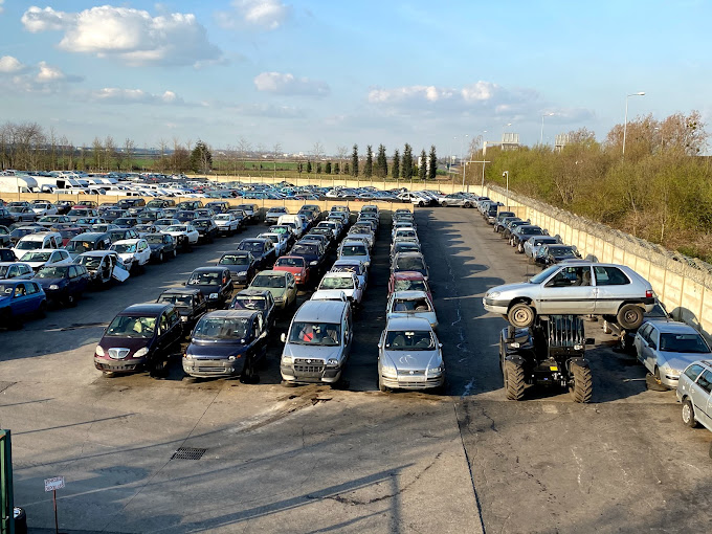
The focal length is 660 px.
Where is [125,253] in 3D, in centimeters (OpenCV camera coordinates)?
(-1094, -62, 3150)

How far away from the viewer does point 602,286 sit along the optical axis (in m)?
15.6

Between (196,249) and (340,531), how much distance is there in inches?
1249

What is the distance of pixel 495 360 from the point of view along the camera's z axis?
19031 millimetres

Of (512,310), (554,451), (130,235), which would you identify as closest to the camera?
(554,451)

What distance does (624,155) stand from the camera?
52.6m

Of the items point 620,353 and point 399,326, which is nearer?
point 399,326

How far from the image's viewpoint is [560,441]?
43.3ft

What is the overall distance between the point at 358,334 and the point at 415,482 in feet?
34.7

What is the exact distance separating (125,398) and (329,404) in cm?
485

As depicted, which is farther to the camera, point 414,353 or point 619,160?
point 619,160

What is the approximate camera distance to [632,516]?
10.3m

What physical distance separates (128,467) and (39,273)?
51.9 feet

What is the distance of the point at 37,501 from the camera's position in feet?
35.2

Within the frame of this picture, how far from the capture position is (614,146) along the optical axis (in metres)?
67.2

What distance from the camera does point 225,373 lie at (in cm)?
1612

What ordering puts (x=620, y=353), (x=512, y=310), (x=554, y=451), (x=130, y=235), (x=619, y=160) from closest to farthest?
(x=554, y=451), (x=512, y=310), (x=620, y=353), (x=130, y=235), (x=619, y=160)

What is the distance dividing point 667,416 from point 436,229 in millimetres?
35507

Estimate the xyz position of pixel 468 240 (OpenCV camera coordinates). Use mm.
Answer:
(7538, -1788, 44531)

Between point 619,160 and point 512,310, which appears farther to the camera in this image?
point 619,160

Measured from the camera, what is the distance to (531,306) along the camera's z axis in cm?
1573

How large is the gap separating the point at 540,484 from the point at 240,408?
6911 mm

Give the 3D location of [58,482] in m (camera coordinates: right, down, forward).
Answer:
(-4.04, 2.92, 9.02)
